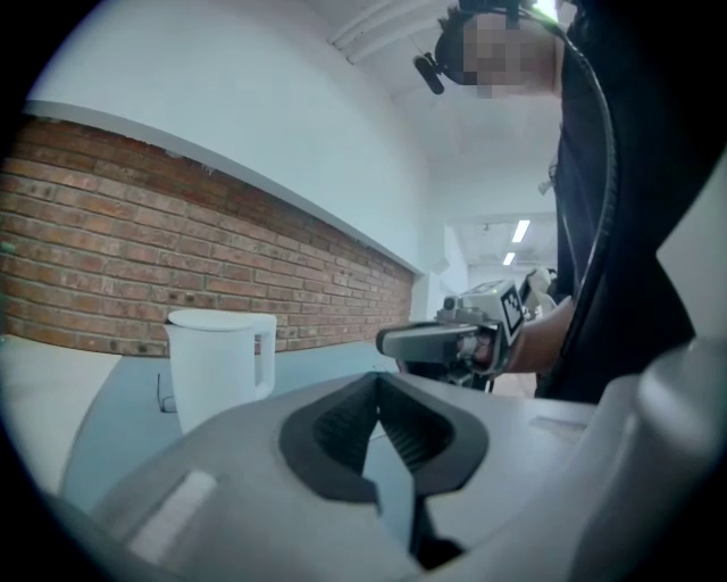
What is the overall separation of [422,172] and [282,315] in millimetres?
2063

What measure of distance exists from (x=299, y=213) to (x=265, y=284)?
14.89 inches

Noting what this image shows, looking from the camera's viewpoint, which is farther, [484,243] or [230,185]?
[484,243]

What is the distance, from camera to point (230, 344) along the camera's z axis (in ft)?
0.65

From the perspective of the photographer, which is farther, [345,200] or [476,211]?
[476,211]

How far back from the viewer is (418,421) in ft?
0.22

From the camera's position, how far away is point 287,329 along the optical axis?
0.74 meters

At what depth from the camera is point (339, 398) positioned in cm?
7.6

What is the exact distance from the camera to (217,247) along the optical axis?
496 mm

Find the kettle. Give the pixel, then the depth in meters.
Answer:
[216, 365], 0.180 meters

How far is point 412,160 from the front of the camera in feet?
5.01

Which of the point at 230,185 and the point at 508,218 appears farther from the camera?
the point at 508,218

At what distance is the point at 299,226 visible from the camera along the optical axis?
770 mm

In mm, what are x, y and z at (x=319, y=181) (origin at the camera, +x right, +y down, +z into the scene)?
(-216, -480, 687)

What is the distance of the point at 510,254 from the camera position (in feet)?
12.28

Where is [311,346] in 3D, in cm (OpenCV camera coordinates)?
(-29.3, 30.8, 84.9)

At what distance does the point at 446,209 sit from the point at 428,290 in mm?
992

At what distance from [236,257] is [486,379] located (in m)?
0.79
